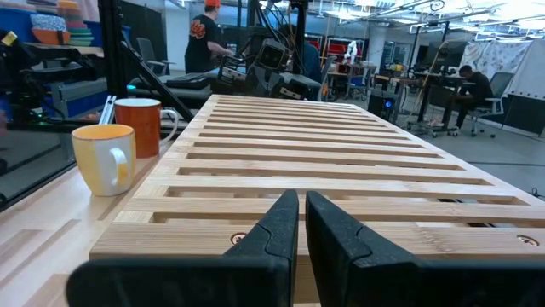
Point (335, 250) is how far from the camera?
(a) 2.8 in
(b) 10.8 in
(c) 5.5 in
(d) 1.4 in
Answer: a
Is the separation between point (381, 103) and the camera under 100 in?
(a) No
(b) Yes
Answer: a
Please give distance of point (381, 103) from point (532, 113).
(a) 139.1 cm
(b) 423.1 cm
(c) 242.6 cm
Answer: c
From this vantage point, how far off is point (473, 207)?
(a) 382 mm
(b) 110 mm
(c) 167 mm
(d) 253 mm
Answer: c
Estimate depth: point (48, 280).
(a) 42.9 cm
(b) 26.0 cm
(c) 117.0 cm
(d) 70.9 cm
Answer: b
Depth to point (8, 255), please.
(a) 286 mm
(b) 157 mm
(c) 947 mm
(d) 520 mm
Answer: a
